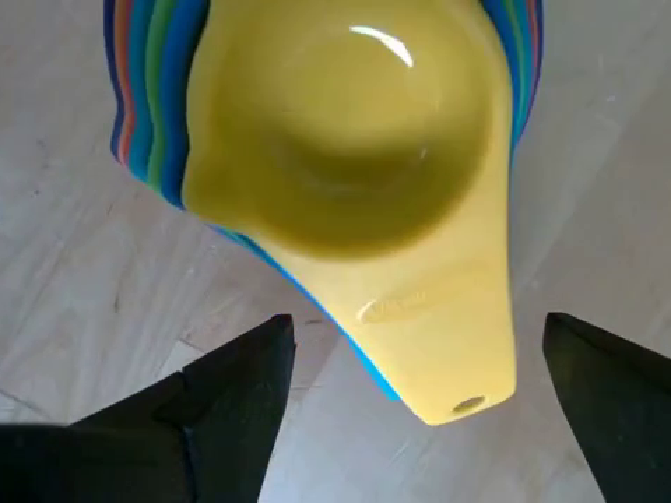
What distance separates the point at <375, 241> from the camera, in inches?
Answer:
3.4 in
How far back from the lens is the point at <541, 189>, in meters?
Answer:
0.150 m
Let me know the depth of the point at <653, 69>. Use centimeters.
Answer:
14.5 cm
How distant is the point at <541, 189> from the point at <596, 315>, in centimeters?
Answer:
5.0 cm
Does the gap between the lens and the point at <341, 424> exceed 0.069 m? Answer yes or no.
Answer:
Yes
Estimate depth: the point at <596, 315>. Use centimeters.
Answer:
15.4 cm
